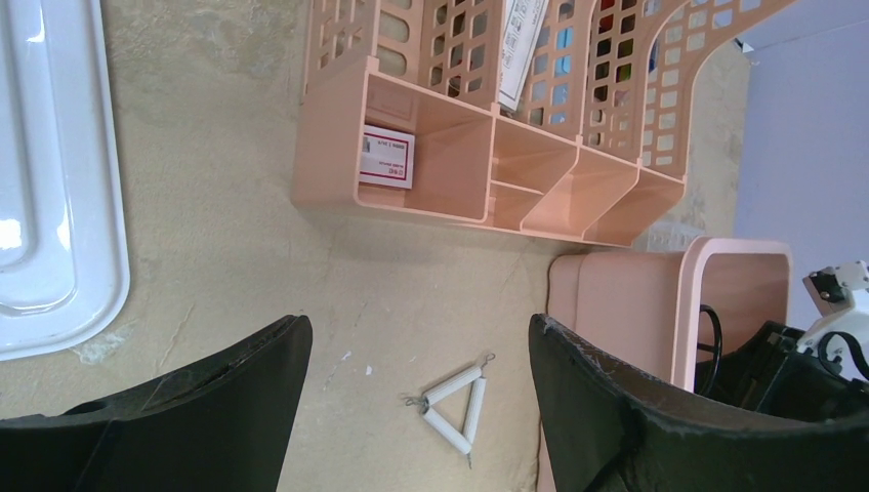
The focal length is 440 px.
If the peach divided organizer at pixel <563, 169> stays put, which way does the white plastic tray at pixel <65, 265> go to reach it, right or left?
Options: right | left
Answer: right
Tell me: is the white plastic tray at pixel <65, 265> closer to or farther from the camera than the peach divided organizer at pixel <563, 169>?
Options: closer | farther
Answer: closer
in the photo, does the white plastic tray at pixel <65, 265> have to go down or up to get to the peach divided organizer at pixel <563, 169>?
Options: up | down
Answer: up
